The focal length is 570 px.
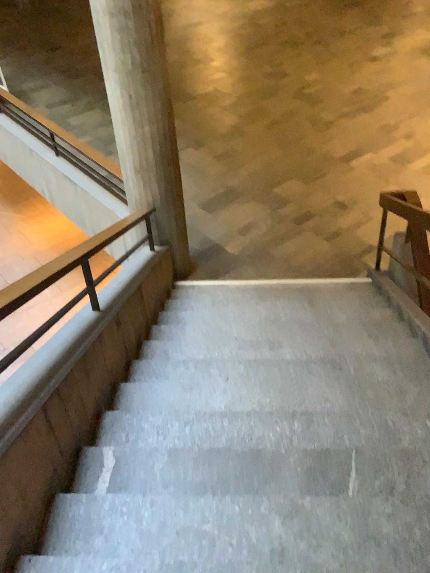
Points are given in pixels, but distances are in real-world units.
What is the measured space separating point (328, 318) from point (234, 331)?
762 mm

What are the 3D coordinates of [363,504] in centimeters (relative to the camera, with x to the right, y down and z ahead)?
(57, 83, 222)

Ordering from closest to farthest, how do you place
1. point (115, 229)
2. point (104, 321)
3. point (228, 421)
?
point (228, 421) < point (104, 321) < point (115, 229)

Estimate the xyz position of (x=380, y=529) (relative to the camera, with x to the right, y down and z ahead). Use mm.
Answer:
(591, 868, 2094)

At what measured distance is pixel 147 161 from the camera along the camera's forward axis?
16.0 feet

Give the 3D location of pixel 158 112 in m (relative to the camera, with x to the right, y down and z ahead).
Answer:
(-0.47, -1.44, 4.70)

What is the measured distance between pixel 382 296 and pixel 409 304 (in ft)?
1.25

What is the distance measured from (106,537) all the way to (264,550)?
555 mm

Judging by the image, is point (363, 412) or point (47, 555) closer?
point (47, 555)

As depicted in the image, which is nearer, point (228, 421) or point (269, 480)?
point (269, 480)

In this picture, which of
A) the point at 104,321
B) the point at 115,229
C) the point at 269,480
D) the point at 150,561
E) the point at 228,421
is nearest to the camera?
the point at 150,561

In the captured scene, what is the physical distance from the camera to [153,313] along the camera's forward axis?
15.0 feet

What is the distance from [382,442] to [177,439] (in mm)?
941

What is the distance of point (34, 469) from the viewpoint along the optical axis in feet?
6.99

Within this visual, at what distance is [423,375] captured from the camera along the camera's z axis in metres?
3.35

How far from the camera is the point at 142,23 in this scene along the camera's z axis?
4.27 meters

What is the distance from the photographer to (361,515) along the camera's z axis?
2162 mm

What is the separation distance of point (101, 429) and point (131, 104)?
287 cm

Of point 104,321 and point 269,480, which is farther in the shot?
point 104,321

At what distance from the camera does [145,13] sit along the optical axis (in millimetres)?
4241

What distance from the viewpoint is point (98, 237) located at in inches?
131

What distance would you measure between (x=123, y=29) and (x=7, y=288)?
285cm

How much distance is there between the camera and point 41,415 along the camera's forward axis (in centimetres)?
224
